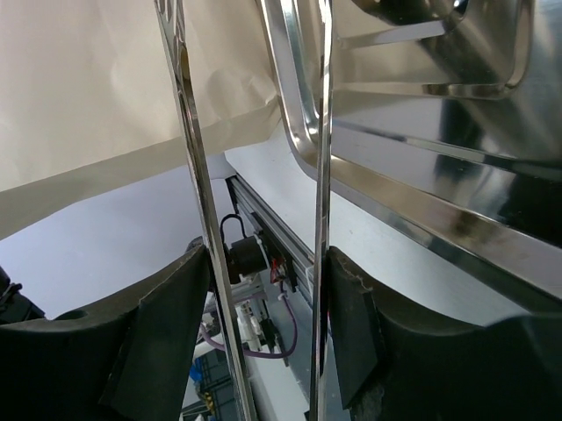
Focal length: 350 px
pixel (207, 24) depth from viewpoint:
26 centimetres.
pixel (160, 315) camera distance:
9 centimetres.
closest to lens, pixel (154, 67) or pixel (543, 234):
Pixel (543, 234).
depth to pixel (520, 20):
9 centimetres.
